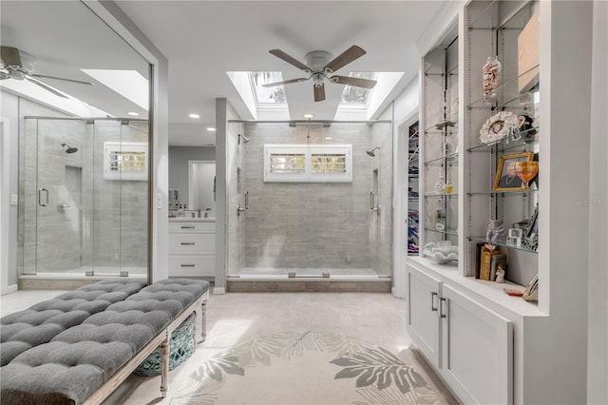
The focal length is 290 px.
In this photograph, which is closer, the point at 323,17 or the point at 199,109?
the point at 323,17

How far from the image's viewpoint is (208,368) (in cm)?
210

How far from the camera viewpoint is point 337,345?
2.45m

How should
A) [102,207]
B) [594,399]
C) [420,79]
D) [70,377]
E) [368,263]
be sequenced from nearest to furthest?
[594,399] → [70,377] → [102,207] → [420,79] → [368,263]

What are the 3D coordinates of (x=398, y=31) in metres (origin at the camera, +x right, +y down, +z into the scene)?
(0.76, -1.37, 2.36)

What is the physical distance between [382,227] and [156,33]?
3.39m

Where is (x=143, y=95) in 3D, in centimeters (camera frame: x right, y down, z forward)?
(-136, -91, 250)

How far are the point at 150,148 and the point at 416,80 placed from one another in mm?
2762

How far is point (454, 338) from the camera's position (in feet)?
5.57

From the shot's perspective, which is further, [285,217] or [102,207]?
[285,217]

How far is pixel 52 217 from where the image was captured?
5.49 feet

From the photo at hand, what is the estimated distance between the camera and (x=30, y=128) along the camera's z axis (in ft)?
5.02

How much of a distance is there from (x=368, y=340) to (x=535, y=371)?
1481 millimetres

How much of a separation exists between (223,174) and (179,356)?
229 cm

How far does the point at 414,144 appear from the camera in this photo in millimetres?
3949

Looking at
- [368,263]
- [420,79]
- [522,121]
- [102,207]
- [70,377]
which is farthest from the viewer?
[368,263]

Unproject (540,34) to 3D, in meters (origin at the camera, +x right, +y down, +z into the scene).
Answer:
(1.04, -0.74, 1.29)

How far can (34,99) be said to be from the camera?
61.3 inches

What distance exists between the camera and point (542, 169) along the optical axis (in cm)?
125

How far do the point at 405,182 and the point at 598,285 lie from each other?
2.97 m

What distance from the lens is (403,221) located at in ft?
12.2

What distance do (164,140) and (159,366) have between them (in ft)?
6.28

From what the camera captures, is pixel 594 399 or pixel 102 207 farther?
pixel 102 207
